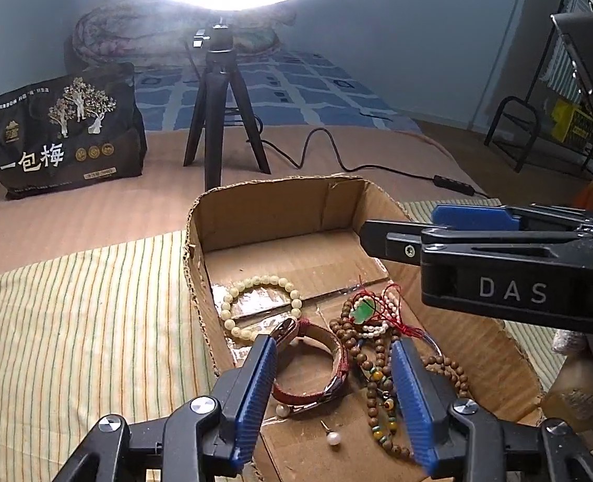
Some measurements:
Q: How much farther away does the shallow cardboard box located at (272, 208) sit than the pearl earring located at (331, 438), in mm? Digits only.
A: 114
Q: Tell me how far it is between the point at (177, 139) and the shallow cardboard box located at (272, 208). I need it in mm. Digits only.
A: 271
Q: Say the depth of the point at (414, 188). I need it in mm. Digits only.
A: 427
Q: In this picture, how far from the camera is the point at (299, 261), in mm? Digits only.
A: 282
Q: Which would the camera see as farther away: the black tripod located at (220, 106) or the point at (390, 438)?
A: black tripod located at (220, 106)
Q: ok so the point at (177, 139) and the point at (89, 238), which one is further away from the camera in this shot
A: point at (177, 139)
